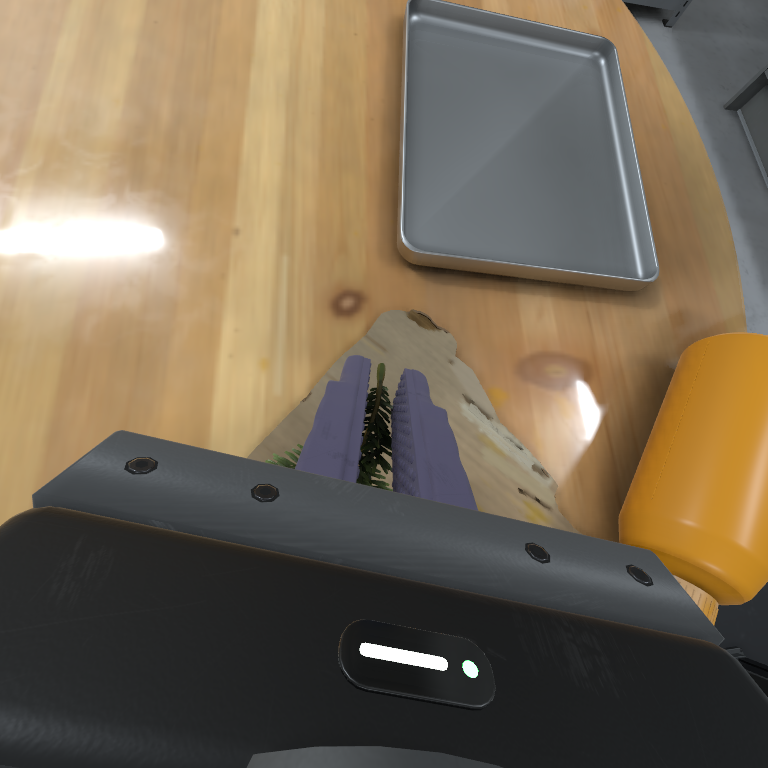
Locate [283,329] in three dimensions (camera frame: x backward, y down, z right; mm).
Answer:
(-249, -35, -65)

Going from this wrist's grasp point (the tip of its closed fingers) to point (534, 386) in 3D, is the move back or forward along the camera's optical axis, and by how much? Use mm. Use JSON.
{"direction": "forward", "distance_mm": 81}

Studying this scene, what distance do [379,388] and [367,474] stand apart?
0.042 meters

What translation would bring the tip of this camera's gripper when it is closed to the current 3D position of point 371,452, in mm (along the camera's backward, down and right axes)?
(14, 30, -4)

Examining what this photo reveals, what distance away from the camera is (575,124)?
1.121 ft

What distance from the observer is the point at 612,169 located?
33.3cm

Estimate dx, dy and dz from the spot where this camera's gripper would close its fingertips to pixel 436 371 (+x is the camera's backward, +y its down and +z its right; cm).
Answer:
(-6.9, -0.9, 3.6)

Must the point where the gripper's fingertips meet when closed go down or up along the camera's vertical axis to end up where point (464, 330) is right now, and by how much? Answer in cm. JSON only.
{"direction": "up", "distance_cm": 3.8}

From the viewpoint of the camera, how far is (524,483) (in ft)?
0.796

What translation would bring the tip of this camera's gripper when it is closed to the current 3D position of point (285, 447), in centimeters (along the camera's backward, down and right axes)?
(-4.0, 3.6, -5.6)

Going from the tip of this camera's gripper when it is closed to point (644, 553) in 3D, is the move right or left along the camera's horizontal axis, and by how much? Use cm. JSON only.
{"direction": "right", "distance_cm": 5.5}

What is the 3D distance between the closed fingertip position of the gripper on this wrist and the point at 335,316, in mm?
91

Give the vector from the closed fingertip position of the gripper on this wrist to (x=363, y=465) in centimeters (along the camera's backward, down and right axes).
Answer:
(1.6, 3.5, -0.8)

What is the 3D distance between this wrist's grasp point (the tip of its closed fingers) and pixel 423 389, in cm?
3.0

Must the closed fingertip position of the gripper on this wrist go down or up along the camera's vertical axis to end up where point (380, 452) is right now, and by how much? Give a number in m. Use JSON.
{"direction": "down", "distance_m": 0.030}

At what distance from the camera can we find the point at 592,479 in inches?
10.00

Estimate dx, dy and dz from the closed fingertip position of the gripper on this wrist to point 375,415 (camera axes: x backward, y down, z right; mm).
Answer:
(7, 14, -3)

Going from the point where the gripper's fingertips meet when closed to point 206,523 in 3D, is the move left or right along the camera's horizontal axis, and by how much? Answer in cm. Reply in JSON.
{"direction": "left", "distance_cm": 2.5}
